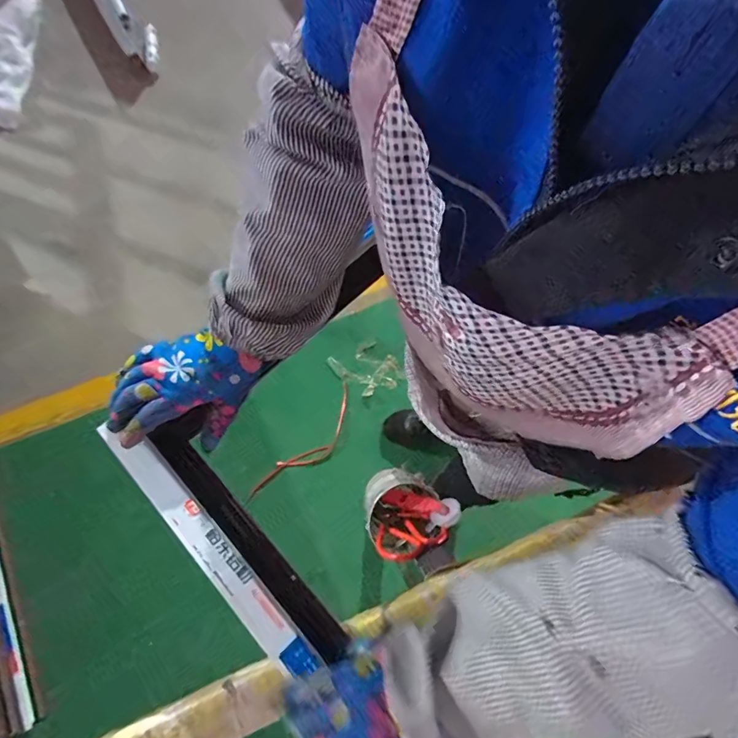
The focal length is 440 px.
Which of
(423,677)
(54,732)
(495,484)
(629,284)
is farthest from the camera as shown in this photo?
(54,732)

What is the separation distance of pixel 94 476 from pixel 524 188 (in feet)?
4.58

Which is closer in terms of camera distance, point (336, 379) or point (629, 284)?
point (629, 284)

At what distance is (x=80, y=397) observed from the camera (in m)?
1.27

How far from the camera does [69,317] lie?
1403 millimetres

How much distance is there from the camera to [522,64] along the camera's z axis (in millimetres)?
179

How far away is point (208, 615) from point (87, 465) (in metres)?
0.61

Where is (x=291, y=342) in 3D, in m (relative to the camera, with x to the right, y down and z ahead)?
(-0.076, -0.026, 0.431)

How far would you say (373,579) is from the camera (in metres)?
1.16

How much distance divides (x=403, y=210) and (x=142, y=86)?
4.658 feet

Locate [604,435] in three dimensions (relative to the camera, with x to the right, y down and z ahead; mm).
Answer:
(128, 36, 240)

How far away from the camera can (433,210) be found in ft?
0.74

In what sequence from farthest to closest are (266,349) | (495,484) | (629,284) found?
(495,484)
(266,349)
(629,284)

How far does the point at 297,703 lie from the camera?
0.36 meters

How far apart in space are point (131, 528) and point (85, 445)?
0.920 feet

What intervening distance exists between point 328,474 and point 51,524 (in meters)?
0.74

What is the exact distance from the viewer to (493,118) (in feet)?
0.65

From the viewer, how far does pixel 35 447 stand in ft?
3.84

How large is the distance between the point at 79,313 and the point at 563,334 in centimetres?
163.8

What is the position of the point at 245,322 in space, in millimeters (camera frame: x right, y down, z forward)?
(-109, -41, 390)

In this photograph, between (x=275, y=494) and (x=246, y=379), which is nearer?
(x=246, y=379)

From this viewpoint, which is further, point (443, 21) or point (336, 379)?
point (336, 379)

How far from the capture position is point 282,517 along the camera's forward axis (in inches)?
46.23
